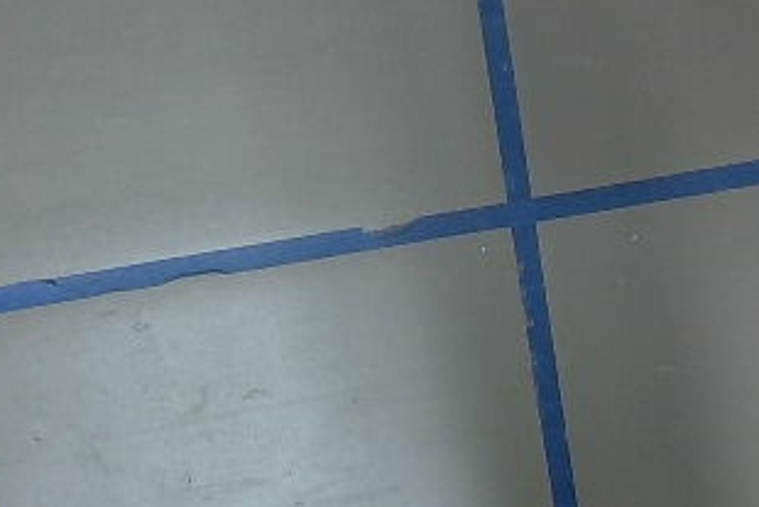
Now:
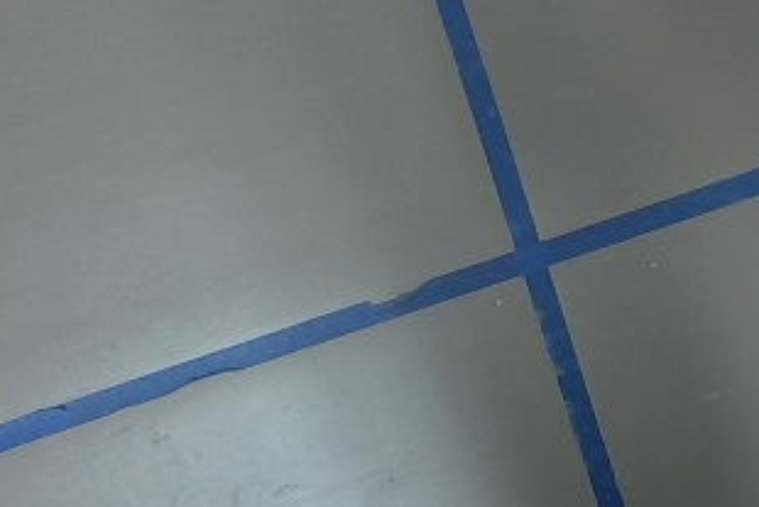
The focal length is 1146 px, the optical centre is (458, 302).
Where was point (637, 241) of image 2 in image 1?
[623, 212]
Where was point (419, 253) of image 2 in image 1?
[417, 190]
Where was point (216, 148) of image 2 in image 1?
[240, 58]
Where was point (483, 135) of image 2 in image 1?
[495, 88]
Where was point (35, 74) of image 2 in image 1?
out of view
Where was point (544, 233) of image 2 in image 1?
[537, 191]
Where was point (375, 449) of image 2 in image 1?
[345, 369]
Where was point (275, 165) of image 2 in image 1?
[293, 84]
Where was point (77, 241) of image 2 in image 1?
[92, 125]
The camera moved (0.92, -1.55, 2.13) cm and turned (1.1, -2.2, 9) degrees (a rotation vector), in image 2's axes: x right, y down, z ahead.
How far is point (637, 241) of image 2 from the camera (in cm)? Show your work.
Match in image 1: (623, 212)
Lens distortion: small
Without the rotation = (623, 212) rotated by (-1.1, 2.2, -9) degrees = (653, 205)
Shift in y = 205 - 241 = -36 px
Pixels from centre = 205 - 302 = -97 px
Depth = (focal length * move down - pixels from centre * move ahead) / shift = (1146 * (-1.55) - (-97) * 2.13) / (-36) = (-1776.3 - (-206.61)) / (-36) = -1569.69 / (-36) = 43.6 cm
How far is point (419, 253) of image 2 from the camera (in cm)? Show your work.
Match in image 1: (417, 190)
Lens distortion: small
Without the rotation = (417, 190) rotated by (-1.1, 2.2, -9) degrees = (446, 217)
Shift in y = 217 - 253 = -36 px
Pixels from centre = 217 - 302 = -85 px
Depth = (focal length * move down - pixels from centre * move ahead) / shift = (1146 * (-1.55) - (-85) * 2.13) / (-36) = (-1776.3 - (-181.05)) / (-36) = -1595.25 / (-36) = 44.3 cm
